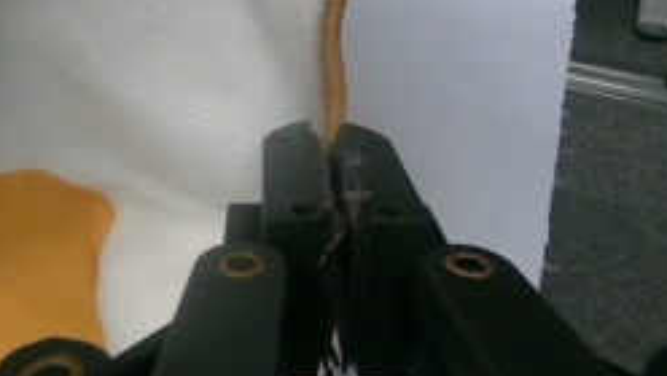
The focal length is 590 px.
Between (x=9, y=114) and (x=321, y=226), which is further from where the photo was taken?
(x=9, y=114)

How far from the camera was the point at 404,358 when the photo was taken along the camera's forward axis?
0.285 feet

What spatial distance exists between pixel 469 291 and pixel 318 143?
49 mm

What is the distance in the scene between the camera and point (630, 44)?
4.337 feet

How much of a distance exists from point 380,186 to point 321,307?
20 millimetres

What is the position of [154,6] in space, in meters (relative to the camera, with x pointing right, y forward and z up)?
(-0.049, 0.154, 0.050)

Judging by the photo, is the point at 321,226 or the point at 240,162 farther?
the point at 240,162

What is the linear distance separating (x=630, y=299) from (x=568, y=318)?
0.337 feet

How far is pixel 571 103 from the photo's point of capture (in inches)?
47.12

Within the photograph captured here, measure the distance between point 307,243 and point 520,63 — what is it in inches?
9.93

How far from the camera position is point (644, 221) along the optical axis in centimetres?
102.3

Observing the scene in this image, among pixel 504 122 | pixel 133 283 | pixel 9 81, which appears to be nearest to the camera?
pixel 9 81

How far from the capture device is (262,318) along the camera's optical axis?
0.213ft

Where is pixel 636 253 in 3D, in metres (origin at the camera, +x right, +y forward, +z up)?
(0.469, 0.986, -0.100)

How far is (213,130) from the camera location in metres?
0.166

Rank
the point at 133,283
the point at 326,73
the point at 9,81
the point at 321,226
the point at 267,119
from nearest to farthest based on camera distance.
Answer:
1. the point at 321,226
2. the point at 326,73
3. the point at 267,119
4. the point at 9,81
5. the point at 133,283

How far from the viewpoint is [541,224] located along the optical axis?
0.793 ft

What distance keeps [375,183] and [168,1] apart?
94mm

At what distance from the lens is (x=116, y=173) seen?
198mm

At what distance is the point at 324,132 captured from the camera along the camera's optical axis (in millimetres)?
112

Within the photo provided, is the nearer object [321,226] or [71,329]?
[321,226]

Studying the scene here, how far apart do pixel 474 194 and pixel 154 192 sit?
0.131 m

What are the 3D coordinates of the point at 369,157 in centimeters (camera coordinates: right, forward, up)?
(0.6, 9.9, 0.5)
